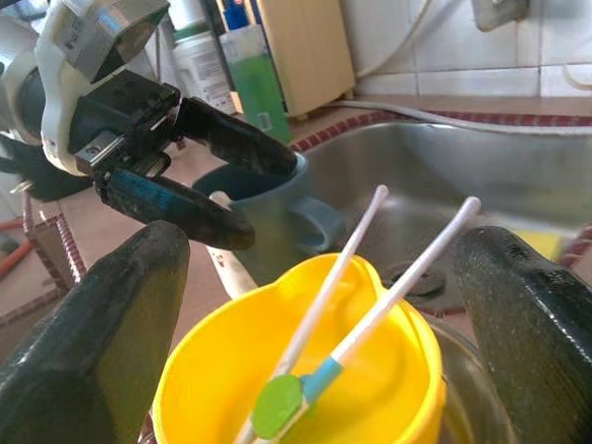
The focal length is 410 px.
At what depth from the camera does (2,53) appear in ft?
0.680

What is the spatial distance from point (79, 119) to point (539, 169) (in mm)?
470

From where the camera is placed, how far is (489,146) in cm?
50.5

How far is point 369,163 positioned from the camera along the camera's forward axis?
25.71 inches

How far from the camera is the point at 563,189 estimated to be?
0.457 m

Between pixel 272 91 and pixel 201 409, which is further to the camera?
pixel 272 91

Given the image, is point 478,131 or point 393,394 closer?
point 393,394

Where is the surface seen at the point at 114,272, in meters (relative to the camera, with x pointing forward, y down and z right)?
(0.069, 0.009, -0.031)

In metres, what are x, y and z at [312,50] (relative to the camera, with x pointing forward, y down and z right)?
(0.662, -0.278, 0.027)

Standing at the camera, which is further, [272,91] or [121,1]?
[272,91]

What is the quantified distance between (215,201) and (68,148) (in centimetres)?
8.2

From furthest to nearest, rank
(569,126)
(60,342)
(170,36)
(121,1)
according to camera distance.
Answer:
(170,36), (569,126), (121,1), (60,342)

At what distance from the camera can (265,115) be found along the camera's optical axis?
0.600 meters

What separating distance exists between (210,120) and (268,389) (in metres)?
0.161

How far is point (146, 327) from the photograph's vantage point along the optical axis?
7.1cm

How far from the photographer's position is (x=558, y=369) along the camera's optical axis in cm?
6.3

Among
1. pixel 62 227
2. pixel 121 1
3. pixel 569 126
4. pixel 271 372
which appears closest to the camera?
pixel 121 1

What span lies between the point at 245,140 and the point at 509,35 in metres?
0.442

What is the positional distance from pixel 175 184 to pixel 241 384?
0.104 m

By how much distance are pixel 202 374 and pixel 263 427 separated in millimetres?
36

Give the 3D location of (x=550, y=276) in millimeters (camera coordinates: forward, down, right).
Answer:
(71, 9, 44)

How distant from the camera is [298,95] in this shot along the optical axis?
660 millimetres

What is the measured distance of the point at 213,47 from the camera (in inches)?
33.61
